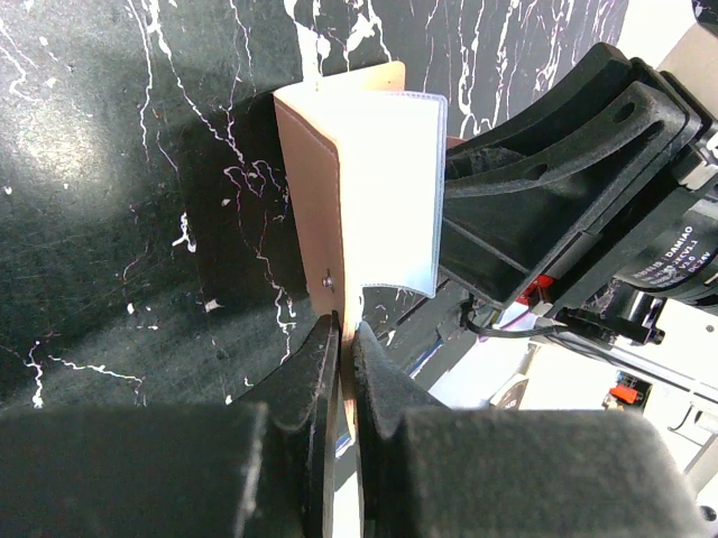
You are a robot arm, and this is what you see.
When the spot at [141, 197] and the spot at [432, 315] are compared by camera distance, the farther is the spot at [432, 315].
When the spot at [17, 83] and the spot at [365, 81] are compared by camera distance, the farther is the spot at [365, 81].
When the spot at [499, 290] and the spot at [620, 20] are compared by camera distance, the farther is the spot at [620, 20].
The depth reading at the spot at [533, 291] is 20 cm.
